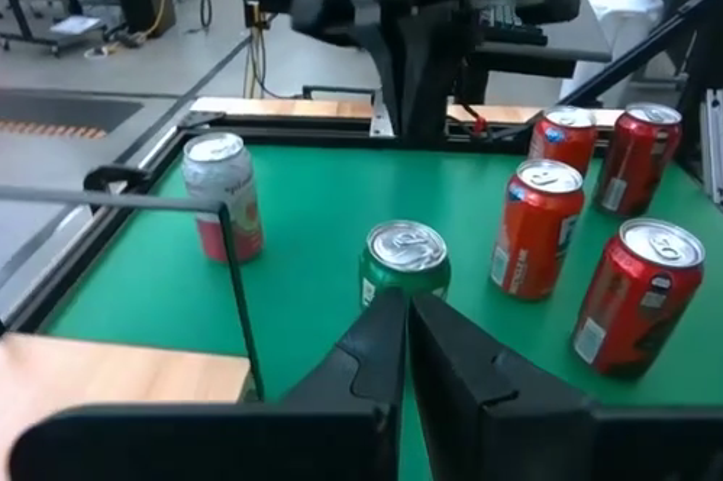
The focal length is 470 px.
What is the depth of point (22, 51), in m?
3.58
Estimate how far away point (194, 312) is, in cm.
43.2
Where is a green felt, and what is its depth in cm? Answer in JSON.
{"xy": [151, 299], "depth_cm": 44.6}
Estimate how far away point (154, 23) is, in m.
3.94
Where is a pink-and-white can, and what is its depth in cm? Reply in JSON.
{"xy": [219, 176], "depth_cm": 42.4}
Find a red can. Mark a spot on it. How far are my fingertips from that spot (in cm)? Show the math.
Where the fingertips would meet: pixel (406, 306), depth ~ 11.0 cm
Red can: pixel (646, 278), depth ~ 31.6 cm
Forward = object depth - fingertip depth = 31.6 - 11.0 = 20.6 cm
Right of the fingertips ~ 18.2 cm
Down from the fingertips ~ 1.8 cm
Straight-line distance = sqrt(forward**2 + right**2 + down**2) = sqrt(20.6**2 + 18.2**2 + 1.8**2) = 27.5 cm
